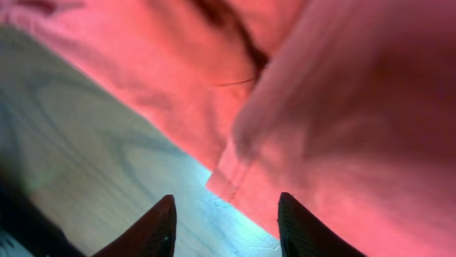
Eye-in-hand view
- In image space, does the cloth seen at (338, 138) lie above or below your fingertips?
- Above.
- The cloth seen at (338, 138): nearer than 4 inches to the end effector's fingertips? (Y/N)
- Y.
